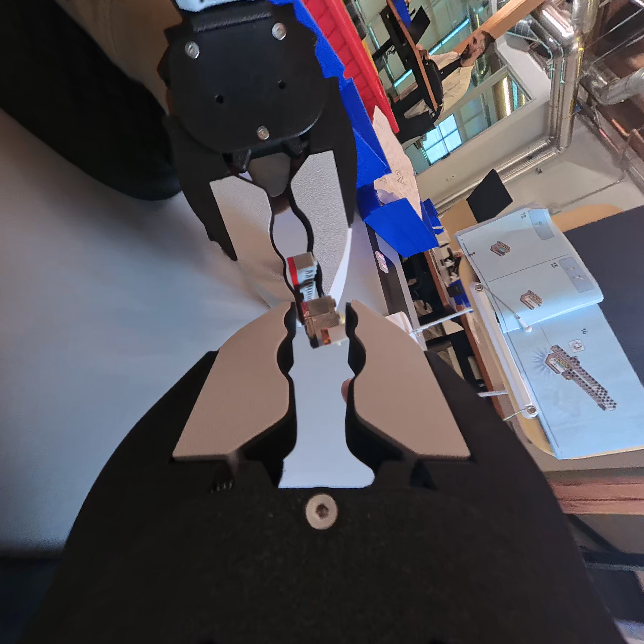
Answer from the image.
### How far into the scene is the open instruction booklet seen at [557, 348], counting from the camera? Roughly is fine.
Roughly 0.4 m.

### What's the distance from my viewpoint to the distant person seen at [449, 69]? Roughly is fine.
Roughly 3.3 m.

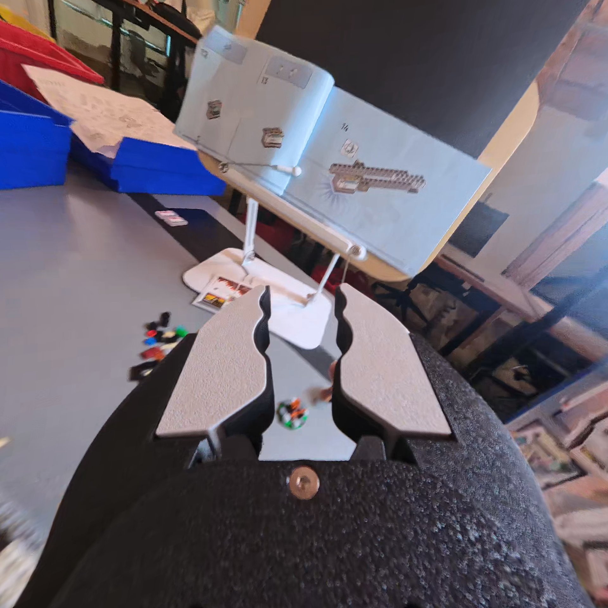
### How far into the scene is the open instruction booklet seen at [329, 164], counting from the camera? Roughly is fine.
Roughly 0.3 m.

### What's the distance from my viewpoint to the surface at [536, 190]? Roughly is fine.
Roughly 3.4 m.

